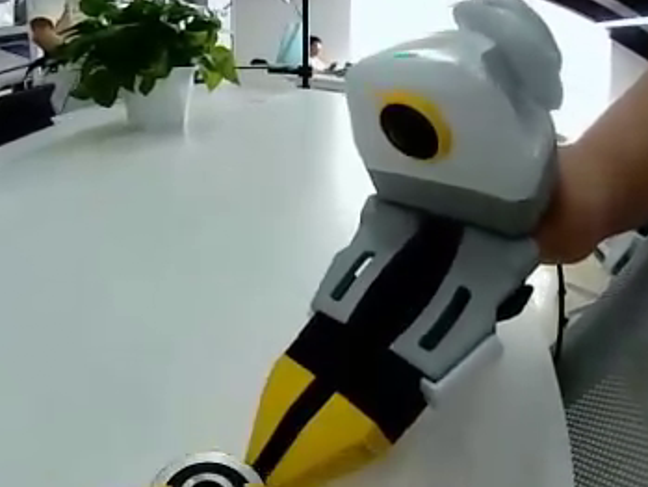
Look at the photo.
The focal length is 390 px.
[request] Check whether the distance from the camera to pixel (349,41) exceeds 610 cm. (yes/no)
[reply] no
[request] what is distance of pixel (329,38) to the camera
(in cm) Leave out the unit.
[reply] 483.8
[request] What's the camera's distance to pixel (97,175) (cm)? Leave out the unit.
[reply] 44.8
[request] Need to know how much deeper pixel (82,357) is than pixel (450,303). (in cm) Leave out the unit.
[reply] 4.1
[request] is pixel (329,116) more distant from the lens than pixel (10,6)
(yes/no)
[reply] no
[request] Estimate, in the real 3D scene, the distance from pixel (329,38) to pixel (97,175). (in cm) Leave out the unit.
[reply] 516.3
